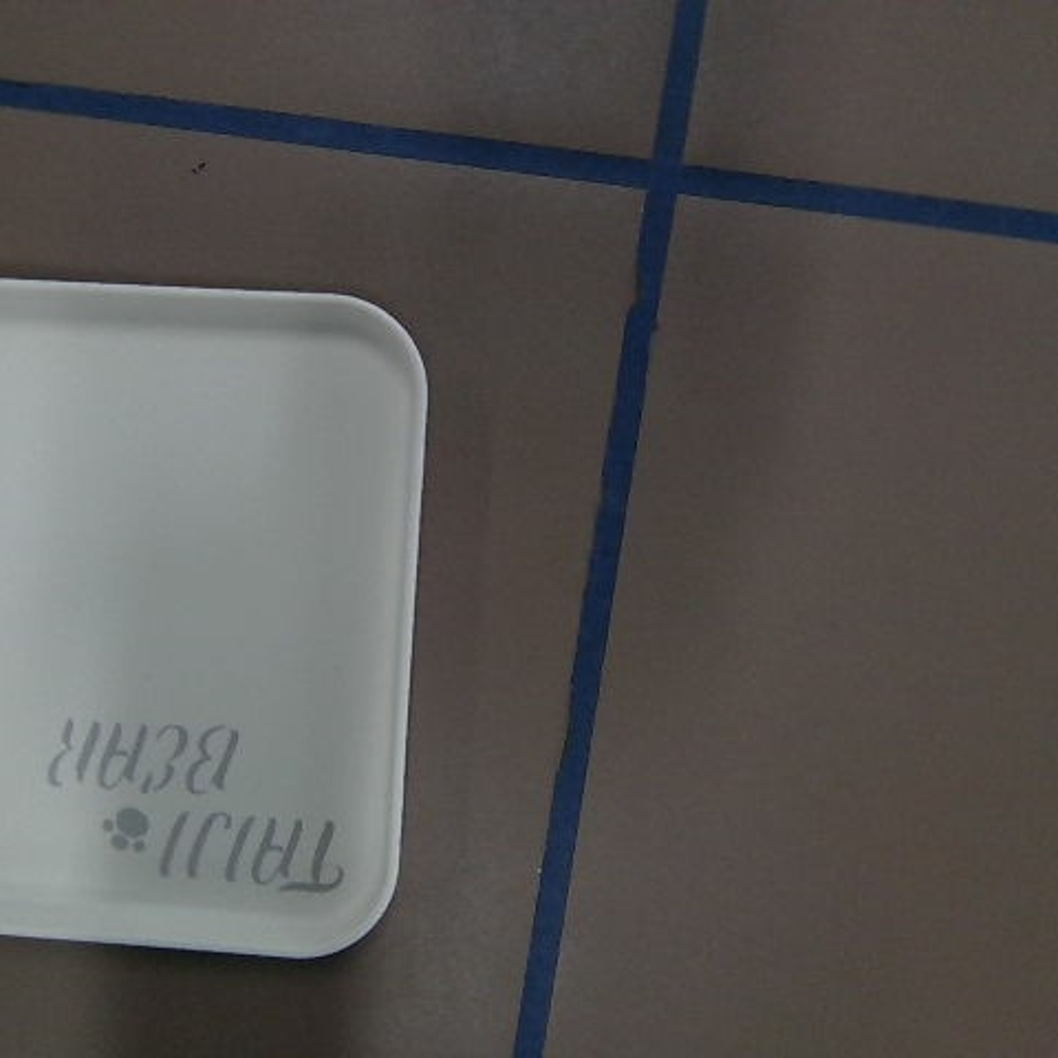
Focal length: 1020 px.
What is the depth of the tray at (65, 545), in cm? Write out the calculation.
Actual span ≈ 22.3 cm
Edge pixels: (43, 935), (73, 286)
Span in pixels = √((73 − 43)² + (935 − 286)²) = 650 px
Distance = focal length × actual span / span in pixels = 1020 × 22.3 / 650 = 35.0 cm
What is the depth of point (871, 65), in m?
0.344
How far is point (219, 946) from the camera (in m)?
0.344
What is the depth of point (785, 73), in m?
0.345
